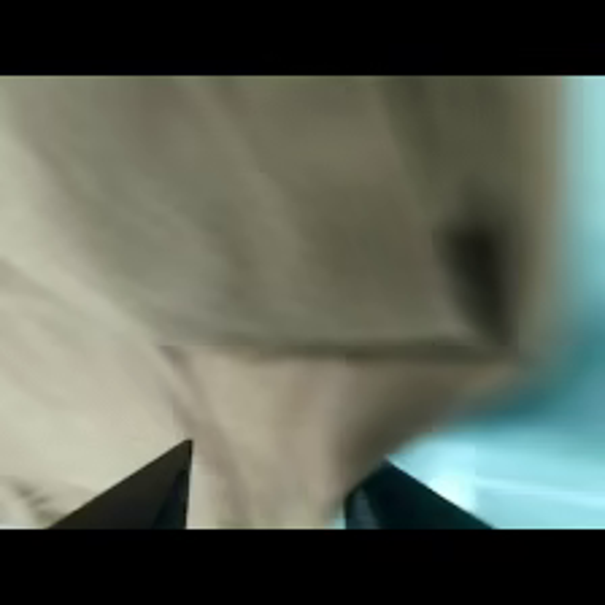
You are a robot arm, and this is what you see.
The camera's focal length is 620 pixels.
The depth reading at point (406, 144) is 4.7 inches.
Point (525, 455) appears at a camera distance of 5.9 inches.
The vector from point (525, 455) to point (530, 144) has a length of 3.1 inches.
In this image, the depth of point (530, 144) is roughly 4.2 inches.
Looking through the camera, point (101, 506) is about 5.6 inches away.
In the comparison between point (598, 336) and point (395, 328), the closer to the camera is point (598, 336).
